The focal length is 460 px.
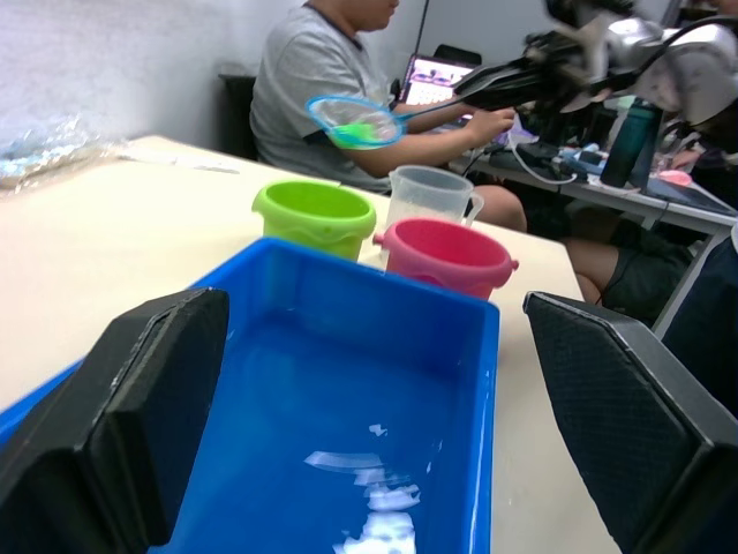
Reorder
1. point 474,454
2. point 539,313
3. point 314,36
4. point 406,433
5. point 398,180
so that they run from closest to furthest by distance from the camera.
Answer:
point 539,313
point 474,454
point 406,433
point 398,180
point 314,36

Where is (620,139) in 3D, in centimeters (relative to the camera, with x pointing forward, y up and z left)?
(114.0, 34.7, -65.9)

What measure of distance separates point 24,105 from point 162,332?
743mm

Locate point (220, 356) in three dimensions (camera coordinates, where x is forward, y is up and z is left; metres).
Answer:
(0.094, -0.017, 0.029)

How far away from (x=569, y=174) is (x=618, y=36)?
2.845 feet

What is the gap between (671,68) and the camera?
0.345 meters

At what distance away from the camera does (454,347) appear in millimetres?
340

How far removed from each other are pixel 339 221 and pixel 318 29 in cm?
72.7

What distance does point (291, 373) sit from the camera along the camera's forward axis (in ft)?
1.121

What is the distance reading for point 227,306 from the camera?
0.098 meters

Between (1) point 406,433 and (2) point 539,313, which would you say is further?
(1) point 406,433

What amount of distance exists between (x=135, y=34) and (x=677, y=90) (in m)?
0.808

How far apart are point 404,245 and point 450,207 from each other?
0.505 feet

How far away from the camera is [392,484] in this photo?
0.263 m

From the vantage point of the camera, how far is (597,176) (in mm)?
1201

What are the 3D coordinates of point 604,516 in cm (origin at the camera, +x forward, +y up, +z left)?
(6.9, -3.8, -3.8)

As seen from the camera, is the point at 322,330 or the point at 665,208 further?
the point at 665,208

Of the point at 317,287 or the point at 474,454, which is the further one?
the point at 317,287

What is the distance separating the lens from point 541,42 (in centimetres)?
35.9

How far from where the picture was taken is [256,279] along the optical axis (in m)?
0.355

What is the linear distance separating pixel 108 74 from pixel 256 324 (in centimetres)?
61.7

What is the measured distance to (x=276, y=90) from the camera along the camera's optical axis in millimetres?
985

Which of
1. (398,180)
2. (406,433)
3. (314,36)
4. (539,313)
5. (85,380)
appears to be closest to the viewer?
(85,380)
